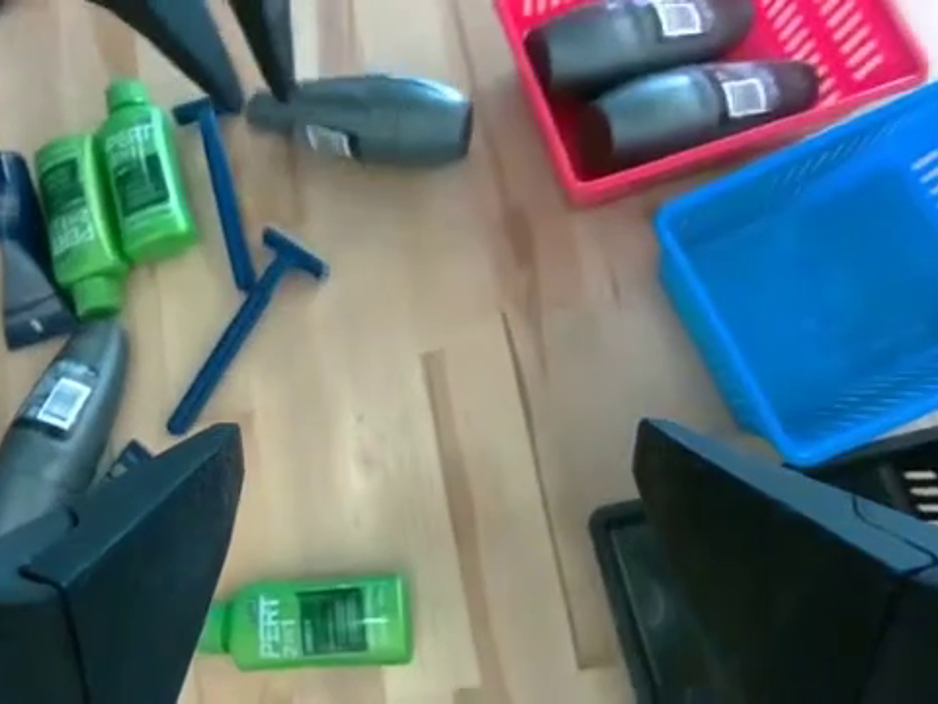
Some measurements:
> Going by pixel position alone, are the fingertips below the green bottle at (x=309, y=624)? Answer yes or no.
No
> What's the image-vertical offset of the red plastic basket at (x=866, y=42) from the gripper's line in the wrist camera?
0.086 meters up
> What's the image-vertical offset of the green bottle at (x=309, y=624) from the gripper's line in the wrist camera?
0.151 meters down
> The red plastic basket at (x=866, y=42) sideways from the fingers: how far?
0.205 meters to the right
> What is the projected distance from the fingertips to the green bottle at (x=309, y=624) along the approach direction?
~0.119 meters
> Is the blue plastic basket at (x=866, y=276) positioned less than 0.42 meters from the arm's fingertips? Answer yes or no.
Yes
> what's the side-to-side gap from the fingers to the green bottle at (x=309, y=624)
0.047 meters to the left
